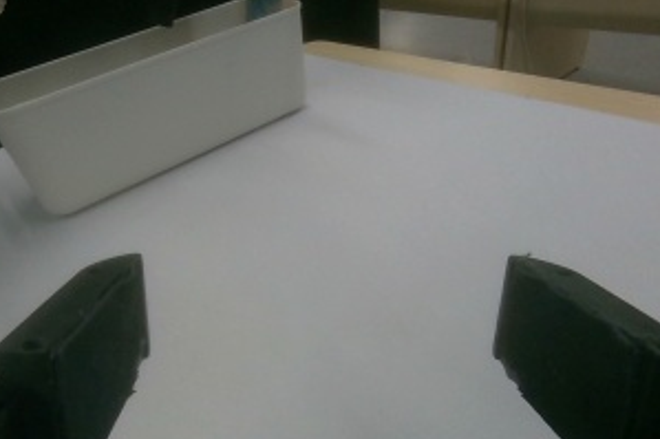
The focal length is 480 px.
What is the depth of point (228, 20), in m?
0.484
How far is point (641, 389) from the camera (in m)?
0.066
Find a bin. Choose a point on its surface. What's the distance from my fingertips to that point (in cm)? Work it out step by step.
Where the fingertips would meet: pixel (317, 277), depth ≈ 11.2 cm
Bin: pixel (146, 106), depth ≈ 37.5 cm
Ahead = object depth − fingertip depth = 37.5 − 11.2 = 26.3 cm
Right of the fingertips ≈ -11.3 cm
Down from the fingertips ≈ -11.8 cm
Distance = √(ahead² + right² + down²) = √(26.3² + (-11.3)² + (-11.8)²) = 31.0 cm
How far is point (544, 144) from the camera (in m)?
0.352
